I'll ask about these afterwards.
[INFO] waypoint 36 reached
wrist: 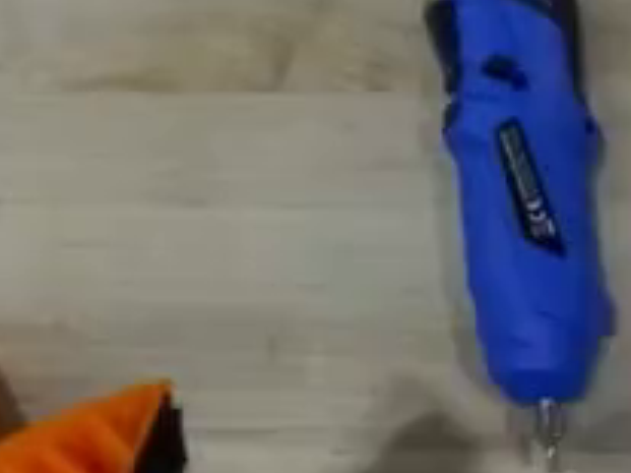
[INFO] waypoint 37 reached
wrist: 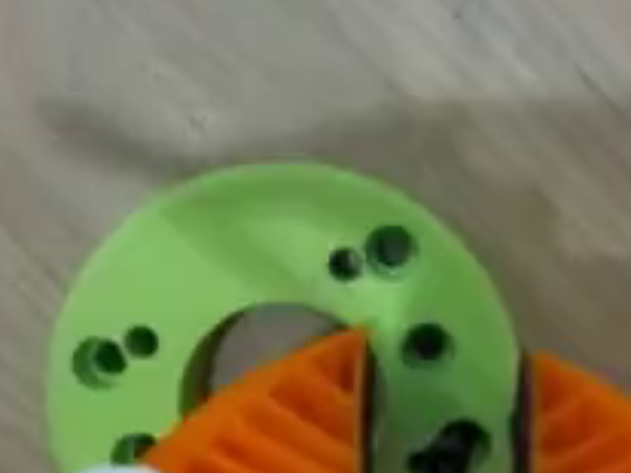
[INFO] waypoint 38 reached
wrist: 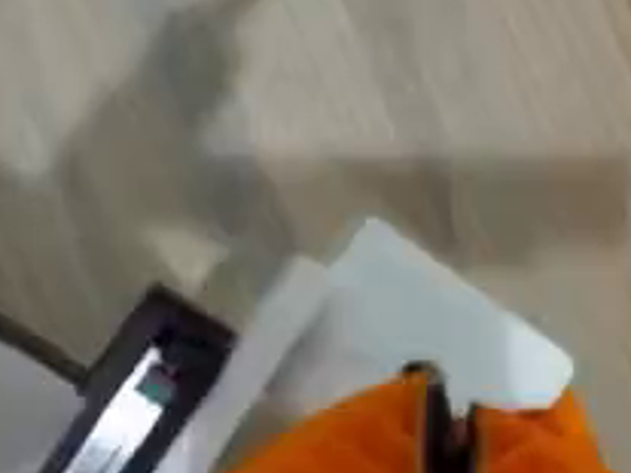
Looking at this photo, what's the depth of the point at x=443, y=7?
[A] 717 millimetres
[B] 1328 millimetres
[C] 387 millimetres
[C]

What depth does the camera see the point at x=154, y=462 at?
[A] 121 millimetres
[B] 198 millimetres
[B]

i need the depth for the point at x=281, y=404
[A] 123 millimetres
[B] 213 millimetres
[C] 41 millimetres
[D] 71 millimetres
[B]

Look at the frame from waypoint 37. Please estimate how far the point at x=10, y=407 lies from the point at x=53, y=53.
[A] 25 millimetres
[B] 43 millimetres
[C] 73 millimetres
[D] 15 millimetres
[C]

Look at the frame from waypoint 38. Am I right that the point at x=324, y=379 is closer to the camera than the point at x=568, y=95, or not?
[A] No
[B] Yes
[B]

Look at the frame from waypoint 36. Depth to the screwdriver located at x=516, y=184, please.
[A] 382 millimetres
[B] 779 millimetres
[A]

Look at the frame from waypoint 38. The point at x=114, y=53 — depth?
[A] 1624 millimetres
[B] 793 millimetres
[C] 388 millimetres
[C]

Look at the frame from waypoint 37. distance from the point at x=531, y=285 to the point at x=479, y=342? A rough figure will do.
20 millimetres

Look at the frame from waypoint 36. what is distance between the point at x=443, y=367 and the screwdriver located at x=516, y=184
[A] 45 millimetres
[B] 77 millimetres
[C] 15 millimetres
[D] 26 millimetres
[B]

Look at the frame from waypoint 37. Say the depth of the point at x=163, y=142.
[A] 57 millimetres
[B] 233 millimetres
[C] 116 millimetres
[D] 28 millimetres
[B]

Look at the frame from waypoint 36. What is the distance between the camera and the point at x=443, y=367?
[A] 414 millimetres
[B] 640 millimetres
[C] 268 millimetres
[A]

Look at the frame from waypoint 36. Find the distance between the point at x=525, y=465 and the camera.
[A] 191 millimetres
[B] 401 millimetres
[B]

